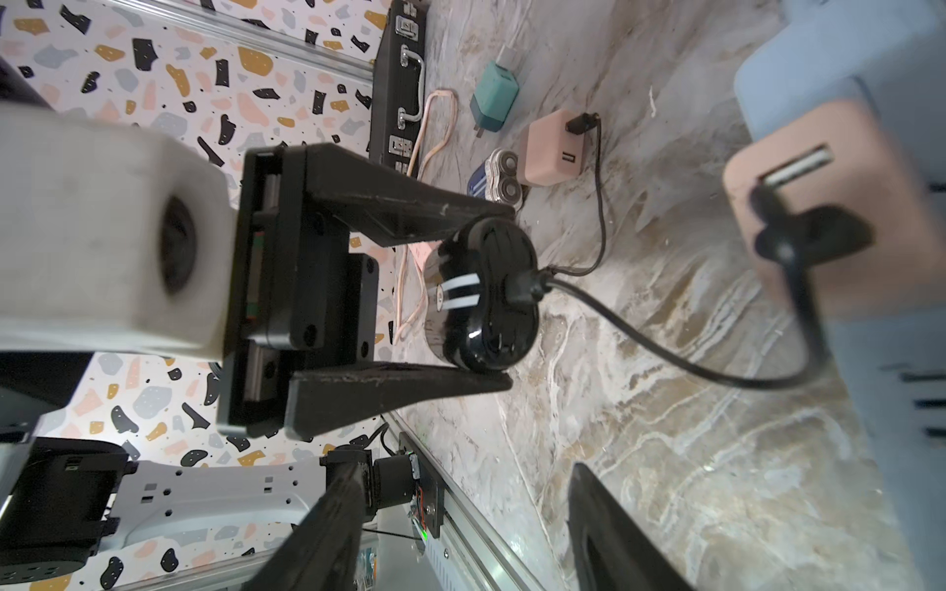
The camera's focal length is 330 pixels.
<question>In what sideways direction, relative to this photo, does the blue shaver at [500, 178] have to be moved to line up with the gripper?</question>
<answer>left</answer>
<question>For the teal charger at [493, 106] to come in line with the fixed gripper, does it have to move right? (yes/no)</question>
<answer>no</answer>
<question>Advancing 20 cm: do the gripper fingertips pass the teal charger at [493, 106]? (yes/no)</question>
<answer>no</answer>
